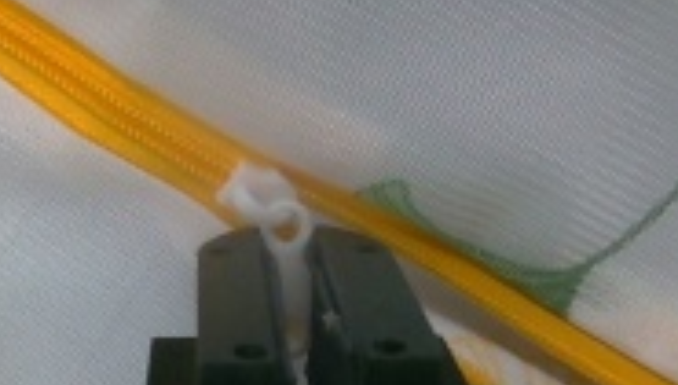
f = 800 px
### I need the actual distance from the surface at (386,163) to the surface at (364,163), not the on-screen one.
0.004 m.

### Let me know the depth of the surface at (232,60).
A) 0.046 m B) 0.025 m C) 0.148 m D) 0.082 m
C

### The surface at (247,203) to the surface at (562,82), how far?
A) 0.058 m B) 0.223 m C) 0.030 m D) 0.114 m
A

